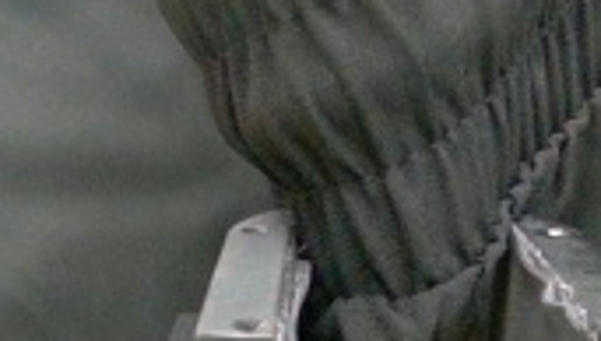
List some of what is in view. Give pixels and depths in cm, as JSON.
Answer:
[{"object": "gathered elastic waistband", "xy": [493, 36], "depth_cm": 10.0}]

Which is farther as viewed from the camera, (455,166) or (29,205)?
(29,205)

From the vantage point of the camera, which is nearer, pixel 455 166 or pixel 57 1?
pixel 455 166

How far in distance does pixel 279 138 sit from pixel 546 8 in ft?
0.142

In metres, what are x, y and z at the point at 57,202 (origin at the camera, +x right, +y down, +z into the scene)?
(-0.060, 0.008, 0.191)

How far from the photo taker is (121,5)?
23.7 centimetres

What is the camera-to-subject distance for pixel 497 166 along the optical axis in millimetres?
108

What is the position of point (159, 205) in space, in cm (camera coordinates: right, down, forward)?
(-3.5, 0.9, 19.3)

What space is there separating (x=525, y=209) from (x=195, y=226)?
97mm

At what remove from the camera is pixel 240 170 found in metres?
0.203

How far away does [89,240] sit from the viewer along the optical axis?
0.606 feet

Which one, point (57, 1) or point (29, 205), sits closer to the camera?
point (29, 205)

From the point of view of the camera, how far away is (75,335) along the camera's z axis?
0.554 ft

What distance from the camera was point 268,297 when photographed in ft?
0.276

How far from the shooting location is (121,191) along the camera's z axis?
19.5 centimetres

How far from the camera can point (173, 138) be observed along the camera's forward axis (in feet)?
0.678

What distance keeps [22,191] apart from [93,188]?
1.7 cm

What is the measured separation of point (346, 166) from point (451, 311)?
0.026 metres
